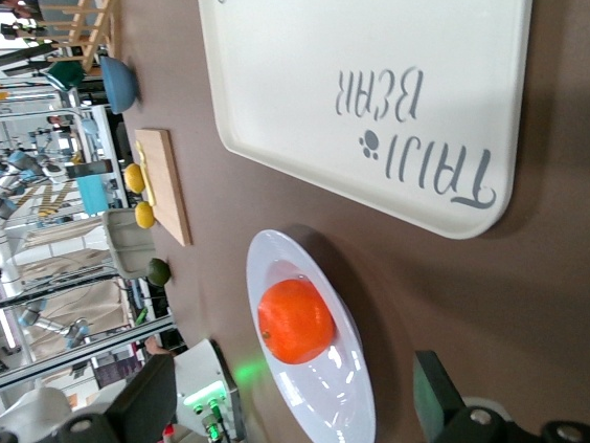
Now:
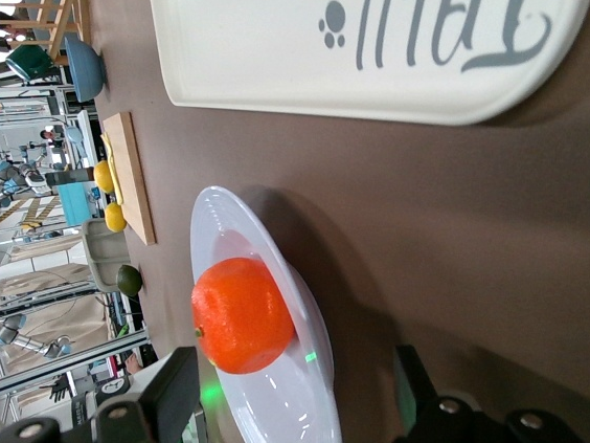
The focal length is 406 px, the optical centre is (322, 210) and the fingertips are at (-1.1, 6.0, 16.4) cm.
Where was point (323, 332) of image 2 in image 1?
[358, 337]
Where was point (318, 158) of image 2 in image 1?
[354, 221]
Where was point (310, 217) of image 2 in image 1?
[346, 255]
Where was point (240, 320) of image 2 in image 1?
[297, 328]
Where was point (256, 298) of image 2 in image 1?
[308, 312]
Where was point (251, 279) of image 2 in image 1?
[304, 297]
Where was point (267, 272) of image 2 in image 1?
[316, 293]
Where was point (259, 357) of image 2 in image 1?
[309, 353]
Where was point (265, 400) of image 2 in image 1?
[310, 383]
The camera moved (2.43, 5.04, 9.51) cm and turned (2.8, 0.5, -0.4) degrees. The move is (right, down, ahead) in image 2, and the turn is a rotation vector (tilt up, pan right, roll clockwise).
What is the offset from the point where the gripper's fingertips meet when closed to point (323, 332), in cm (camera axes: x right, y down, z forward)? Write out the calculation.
Same point in image 1: (358, 337)
Lens distortion: small
Without the rotation = (358, 337) rotated by (-2.8, -0.5, 0.4) degrees = (354, 359)
Parallax in x = 354 - 323 = 31 px
Pixels from centre = 354 - 322 = 32 px
Depth = (focal length * move right - pixels from centre * move ahead) / parallax = (406 * 2.43 - 32 * 9.51) / 31 = (986.58 - 304.32) / 31 = 682.26 / 31 = 22.0 cm
Right of the camera = (x - centre x) * depth / focal length = (323 - 322) * 22.0 / 406 = 0.1 cm
Down from the camera = (y - centre y) * depth / focal length = (332 - 210) * 22.0 / 406 = 6.6 cm
Offset = (right, down, depth) - fingertips = (0.1, 6.6, 22.0) - (-1.1, 6.0, 16.4) = (1.2, 0.6, 5.6) cm
Would closing now pinch that exact spot? no
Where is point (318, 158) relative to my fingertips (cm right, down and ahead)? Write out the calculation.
Same point in image 1: (354, 221)
Lens distortion: small
Without the rotation = (354, 221) rotated by (-2.8, -0.5, 0.4) degrees = (350, 241)
Parallax in y = 241 - 158 = 83 px
Pixels from centre = 241 - 210 = 31 px
Depth = (focal length * move down - pixels from centre * move ahead) / parallax = (406 * 5.04 - 31 * 9.51) / 83 = (2046.24 - 294.81) / 83 = 1751.43 / 83 = 21.1 cm
Right of the camera = (x - centre x) * depth / focal length = (318 - 322) * 21.1 / 406 = -0.2 cm
Down from the camera = (y - centre y) * depth / focal length = (158 - 210) * 21.1 / 406 = -2.7 cm
Offset = (right, down, depth) - fingertips = (-0.2, -2.7, 21.1) - (-1.1, 6.0, 16.4) = (0.9, -8.7, 4.7) cm
Would closing now pinch that exact spot? no
